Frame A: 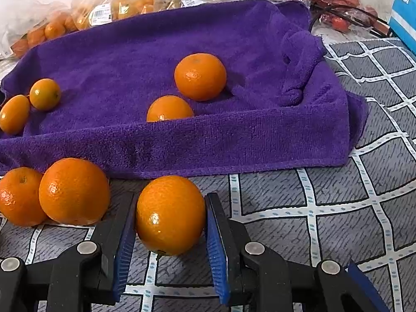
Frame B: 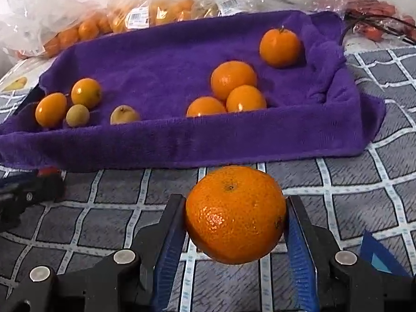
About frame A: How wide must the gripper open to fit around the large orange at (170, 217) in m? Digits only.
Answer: 0.029
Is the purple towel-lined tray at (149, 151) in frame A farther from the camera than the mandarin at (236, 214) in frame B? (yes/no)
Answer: yes
